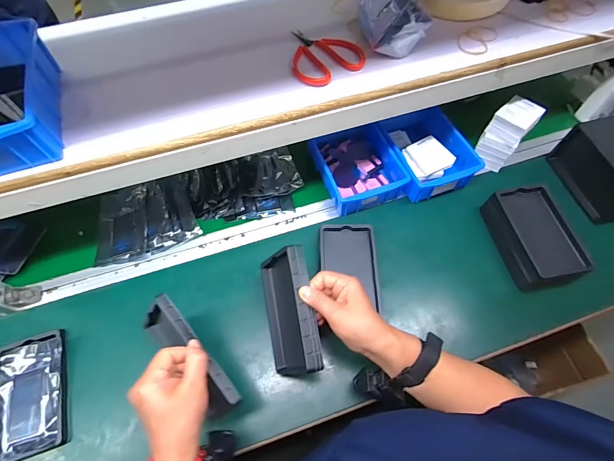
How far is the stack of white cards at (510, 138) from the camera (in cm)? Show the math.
Endpoints: (536, 103), (482, 171)
Actual size: about 16.3 cm
Apparent size = sqrt((536 - 482)^2 + (171 - 103)^2) = 87 px
Focal length: about 330 px
Distance from the camera = focal length * actual size / apparent size = 330 * 16.3 / 87 = 61.8 cm
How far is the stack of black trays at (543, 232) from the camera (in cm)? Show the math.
Endpoints: (511, 190), (559, 285)
Actual size: about 18.1 cm
Apparent size = sqrt((559 - 511)^2 + (285 - 190)^2) = 106 px
Distance from the camera = focal length * actual size / apparent size = 330 * 18.1 / 106 = 56.3 cm
